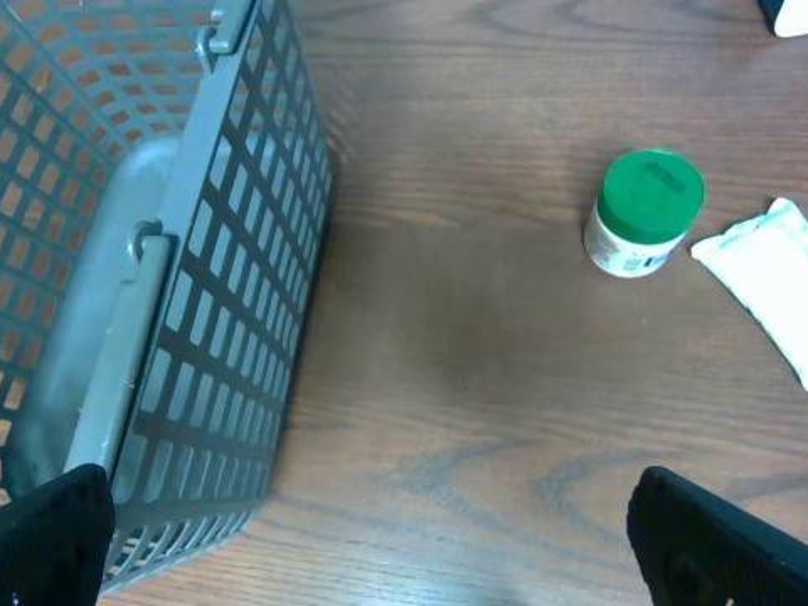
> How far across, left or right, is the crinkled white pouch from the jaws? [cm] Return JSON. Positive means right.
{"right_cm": 31.7}
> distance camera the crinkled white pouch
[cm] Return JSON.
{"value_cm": 40.7}
